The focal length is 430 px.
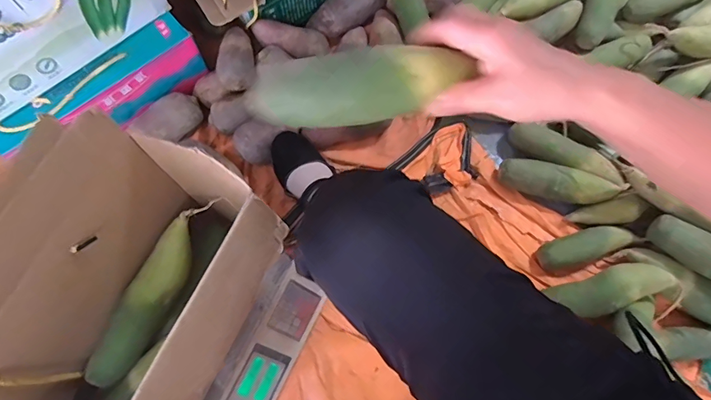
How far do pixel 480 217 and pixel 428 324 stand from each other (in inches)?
18.30

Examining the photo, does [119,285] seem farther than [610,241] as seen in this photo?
No

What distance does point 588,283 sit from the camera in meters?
0.691

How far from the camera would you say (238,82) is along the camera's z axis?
0.741 meters

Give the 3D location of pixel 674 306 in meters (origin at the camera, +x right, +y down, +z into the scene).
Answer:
(0.528, 0.175, 0.718)

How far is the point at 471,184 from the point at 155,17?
24.10 inches

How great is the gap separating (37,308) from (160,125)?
40.8 cm

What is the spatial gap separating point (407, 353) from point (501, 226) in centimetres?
48.5

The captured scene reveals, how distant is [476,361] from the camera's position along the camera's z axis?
0.350m

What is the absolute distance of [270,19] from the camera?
2.597 ft

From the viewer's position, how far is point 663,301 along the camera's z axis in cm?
75.9

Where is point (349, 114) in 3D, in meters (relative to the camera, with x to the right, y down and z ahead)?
(-0.005, -0.067, 0.343)

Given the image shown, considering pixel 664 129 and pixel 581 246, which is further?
pixel 581 246

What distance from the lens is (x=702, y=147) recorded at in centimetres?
28.9

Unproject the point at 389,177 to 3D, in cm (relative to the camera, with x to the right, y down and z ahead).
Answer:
(2.7, -1.8, 34.8)

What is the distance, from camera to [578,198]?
2.493 ft

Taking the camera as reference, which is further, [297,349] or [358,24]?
[358,24]

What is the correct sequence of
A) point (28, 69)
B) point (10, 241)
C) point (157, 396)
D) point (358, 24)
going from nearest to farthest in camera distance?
point (10, 241), point (157, 396), point (28, 69), point (358, 24)

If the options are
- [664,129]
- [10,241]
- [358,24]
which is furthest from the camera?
[358,24]

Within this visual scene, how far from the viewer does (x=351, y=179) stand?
320 millimetres

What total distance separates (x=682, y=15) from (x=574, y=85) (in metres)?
0.800

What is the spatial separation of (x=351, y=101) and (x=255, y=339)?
43.6 centimetres

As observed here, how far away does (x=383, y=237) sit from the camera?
32.6cm
